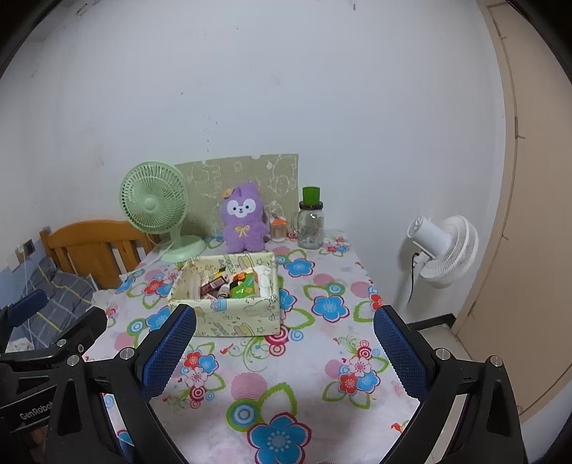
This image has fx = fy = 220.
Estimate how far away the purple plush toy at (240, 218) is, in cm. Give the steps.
True size ~ 12.7 cm
Opposite edges: (223, 220), (262, 216)
Apparent size = sqrt((262 - 223)**2 + (220 - 216)**2) = 39 px
Depth = focal length * true size / apparent size = 220 * 12.7 / 39 = 71.6 cm
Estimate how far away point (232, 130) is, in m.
0.644
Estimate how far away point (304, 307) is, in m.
0.459
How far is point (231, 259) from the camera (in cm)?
47.6
